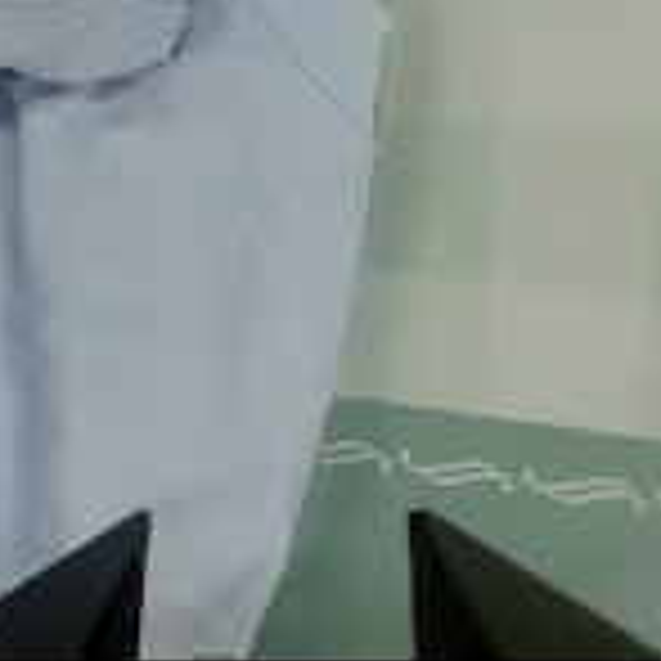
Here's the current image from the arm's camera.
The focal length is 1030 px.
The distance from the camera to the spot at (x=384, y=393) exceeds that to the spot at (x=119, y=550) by 0.138 metres.
